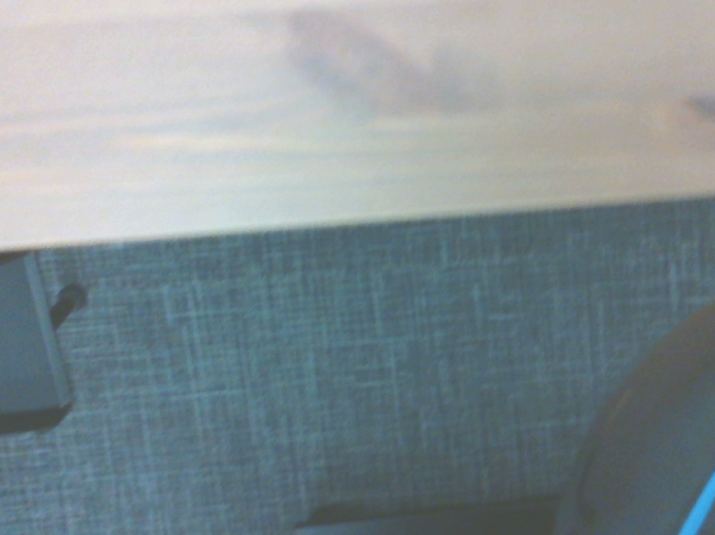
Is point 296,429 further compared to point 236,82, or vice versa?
point 296,429

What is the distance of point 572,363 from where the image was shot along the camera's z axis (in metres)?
1.144

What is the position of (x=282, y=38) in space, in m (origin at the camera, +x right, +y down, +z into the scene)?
(-0.028, -0.087, 0.333)

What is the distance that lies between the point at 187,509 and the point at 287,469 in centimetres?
14.5

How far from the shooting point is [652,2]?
0.330 m

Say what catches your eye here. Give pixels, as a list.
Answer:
- headband (685,488)

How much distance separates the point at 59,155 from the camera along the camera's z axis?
338mm

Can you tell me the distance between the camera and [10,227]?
34.3 centimetres

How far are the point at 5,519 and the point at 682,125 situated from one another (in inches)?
43.37

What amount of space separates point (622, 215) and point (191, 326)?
57.3cm

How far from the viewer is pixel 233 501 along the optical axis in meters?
1.172

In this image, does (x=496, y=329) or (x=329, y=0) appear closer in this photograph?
(x=329, y=0)

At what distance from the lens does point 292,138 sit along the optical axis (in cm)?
33.8

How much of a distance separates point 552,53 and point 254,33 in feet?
0.371

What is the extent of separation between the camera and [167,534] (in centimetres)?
117.9

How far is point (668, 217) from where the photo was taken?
1112mm

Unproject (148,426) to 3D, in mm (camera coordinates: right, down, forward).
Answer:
(-275, 210, 1158)
